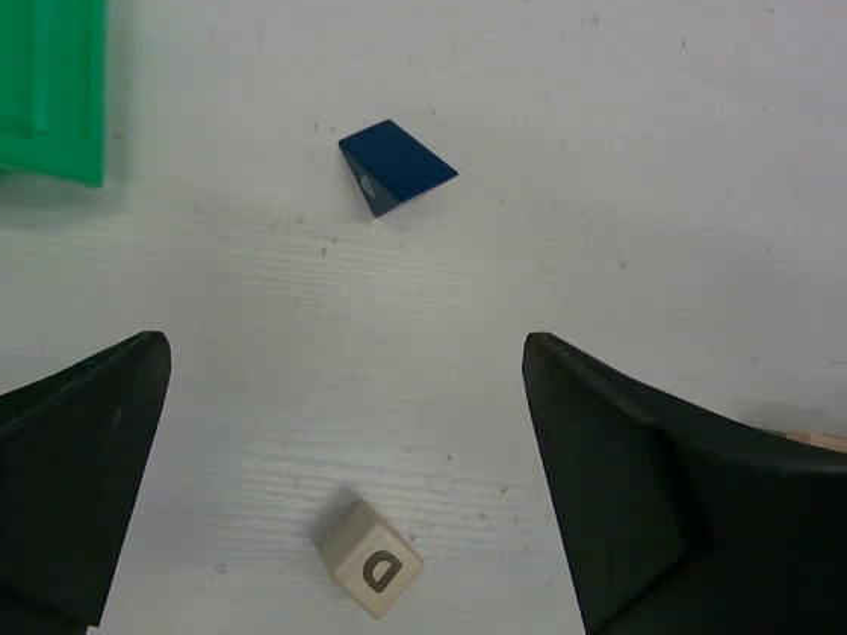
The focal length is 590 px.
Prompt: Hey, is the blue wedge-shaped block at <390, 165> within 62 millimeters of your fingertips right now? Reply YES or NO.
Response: NO

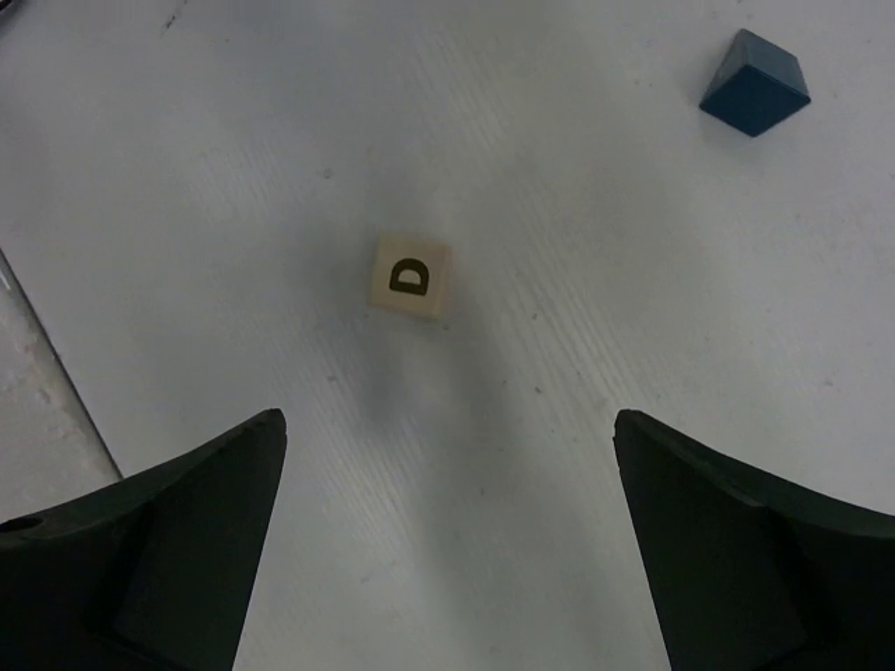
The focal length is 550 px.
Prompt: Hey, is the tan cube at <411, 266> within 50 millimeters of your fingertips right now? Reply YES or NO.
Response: NO

